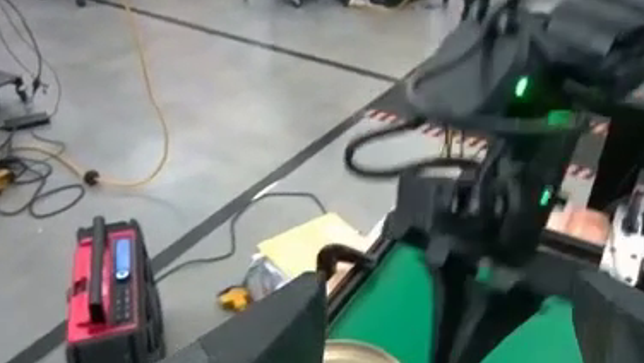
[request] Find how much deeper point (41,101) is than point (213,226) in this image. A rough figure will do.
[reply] 0.9 m.
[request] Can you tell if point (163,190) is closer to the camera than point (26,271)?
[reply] No.
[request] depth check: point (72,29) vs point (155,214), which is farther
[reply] Point (72,29).
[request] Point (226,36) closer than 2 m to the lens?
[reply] No.
